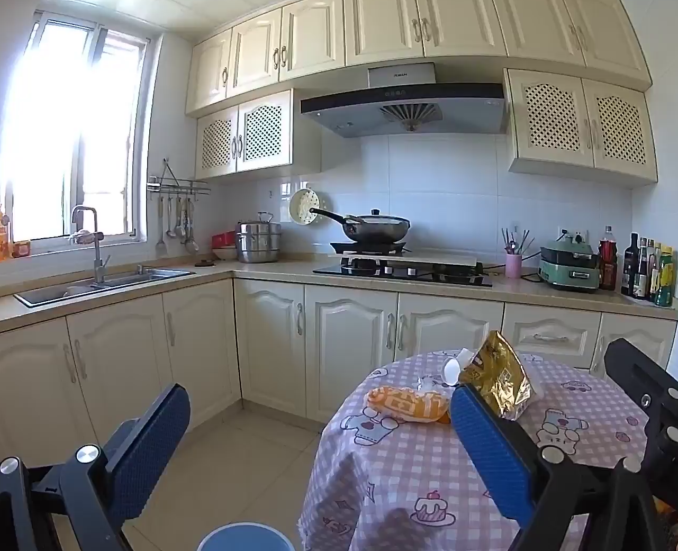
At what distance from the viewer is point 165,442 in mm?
87

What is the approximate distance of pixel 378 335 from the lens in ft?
4.20

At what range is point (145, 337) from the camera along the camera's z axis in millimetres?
1075

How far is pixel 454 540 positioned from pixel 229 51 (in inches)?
88.87

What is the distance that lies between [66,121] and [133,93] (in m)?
0.51

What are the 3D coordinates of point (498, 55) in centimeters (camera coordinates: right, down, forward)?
(69.2, -94.2, 103.8)

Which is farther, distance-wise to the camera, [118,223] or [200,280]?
[118,223]

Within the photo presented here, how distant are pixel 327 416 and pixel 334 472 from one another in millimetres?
1071

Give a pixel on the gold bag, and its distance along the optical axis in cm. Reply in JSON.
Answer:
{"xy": [501, 378], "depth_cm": 40.7}

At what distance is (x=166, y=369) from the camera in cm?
117.2

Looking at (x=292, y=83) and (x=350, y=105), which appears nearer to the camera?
(x=350, y=105)

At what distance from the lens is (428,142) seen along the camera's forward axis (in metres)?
1.64

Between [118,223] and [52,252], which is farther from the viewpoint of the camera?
[118,223]

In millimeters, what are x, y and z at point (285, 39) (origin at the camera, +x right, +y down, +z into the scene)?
(-265, -1290, 1423)

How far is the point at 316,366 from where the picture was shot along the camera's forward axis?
142.2cm

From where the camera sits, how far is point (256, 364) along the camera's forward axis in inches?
61.67

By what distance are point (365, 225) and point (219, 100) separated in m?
1.16

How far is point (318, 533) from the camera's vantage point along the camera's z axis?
471 mm
